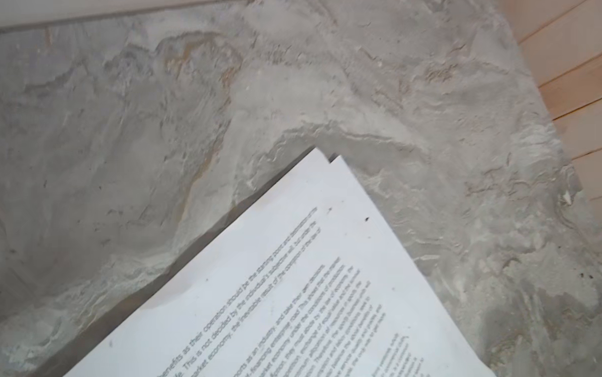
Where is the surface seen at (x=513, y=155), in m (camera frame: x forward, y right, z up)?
(0.415, 0.250, 0.034)

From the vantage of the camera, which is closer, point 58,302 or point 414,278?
point 58,302

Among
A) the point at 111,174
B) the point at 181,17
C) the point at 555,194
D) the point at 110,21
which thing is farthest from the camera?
the point at 555,194

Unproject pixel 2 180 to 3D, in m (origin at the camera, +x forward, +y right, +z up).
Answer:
(0.134, -0.126, 0.003)

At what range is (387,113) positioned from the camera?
299 millimetres

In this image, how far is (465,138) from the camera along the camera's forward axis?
1.191 feet

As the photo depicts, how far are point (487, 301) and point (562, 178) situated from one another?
283 mm

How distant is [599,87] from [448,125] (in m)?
0.35

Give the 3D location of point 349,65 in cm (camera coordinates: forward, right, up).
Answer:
(28.7, 3.9, 9.2)

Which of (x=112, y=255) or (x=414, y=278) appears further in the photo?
(x=414, y=278)

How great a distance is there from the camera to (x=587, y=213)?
0.50m

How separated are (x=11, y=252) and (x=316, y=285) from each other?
15.4cm

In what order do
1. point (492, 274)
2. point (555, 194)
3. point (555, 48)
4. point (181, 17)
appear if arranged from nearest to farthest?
point (181, 17) < point (492, 274) < point (555, 194) < point (555, 48)

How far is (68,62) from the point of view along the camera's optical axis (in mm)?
164

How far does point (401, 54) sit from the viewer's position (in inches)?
13.29

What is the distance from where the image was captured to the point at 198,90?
200mm

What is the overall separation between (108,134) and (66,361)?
0.324 feet

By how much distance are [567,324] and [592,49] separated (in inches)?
14.69

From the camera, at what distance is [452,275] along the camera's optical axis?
287mm

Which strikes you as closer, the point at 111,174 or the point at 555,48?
the point at 111,174

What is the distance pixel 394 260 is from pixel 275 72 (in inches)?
6.03

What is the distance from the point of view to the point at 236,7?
0.24 meters

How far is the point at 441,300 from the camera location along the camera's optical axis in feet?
0.89
